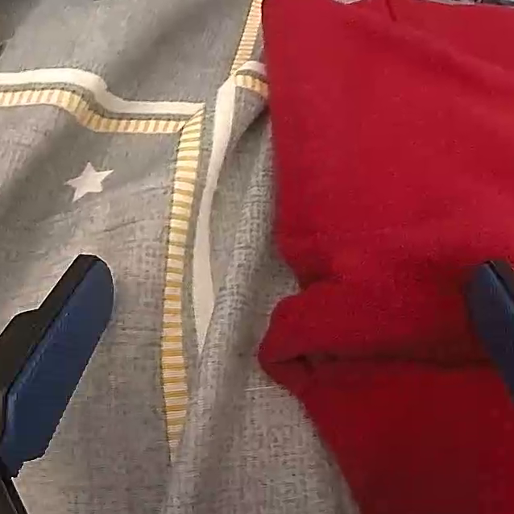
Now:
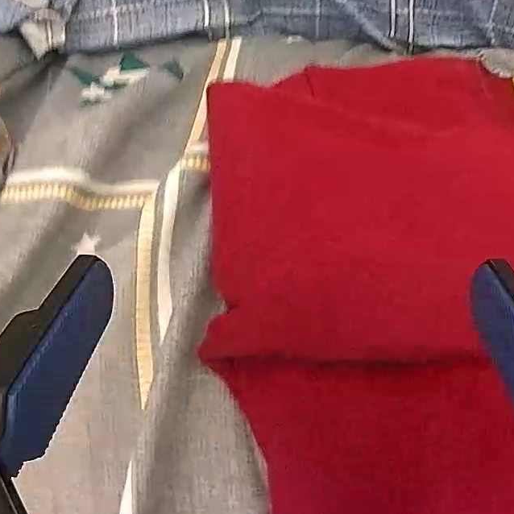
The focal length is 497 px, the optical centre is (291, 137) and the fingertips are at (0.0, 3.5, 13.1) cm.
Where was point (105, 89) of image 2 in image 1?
out of view
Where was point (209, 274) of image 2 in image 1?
[269, 236]
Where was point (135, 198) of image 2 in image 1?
[163, 122]
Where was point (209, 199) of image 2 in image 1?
[269, 136]
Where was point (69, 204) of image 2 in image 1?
[73, 117]
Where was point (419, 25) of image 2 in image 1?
out of view
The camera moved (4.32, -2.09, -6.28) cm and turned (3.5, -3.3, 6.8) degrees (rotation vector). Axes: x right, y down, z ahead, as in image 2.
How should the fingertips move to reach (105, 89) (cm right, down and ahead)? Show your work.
Same point in image 1: out of view, so can't triangulate
Depth by eye ≈ 31.3 cm
Right of the camera ≈ -12.3 cm
Down from the camera ≈ -3.2 cm
From the fingertips = (right, down, depth) − fingertips = (-12.3, -3.2, 31.3) − (0.0, 3.5, 13.1) = (-12.3, -6.7, 18.2) cm
If I closed now, would that point be between the fingertips? no
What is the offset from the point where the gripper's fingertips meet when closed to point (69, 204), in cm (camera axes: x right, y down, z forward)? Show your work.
Same point in image 1: (73, 117)
Lens distortion: too large to triangulate
Depth by eye ≈ 22.1 cm
Right of the camera ≈ -10.7 cm
Down from the camera ≈ 3.2 cm
From the fingertips = (right, down, depth) − fingertips = (-10.7, 3.2, 22.1) − (0.0, 3.5, 13.1) = (-10.7, -0.3, 9.0) cm
If I closed now, would that point be between the fingertips? no
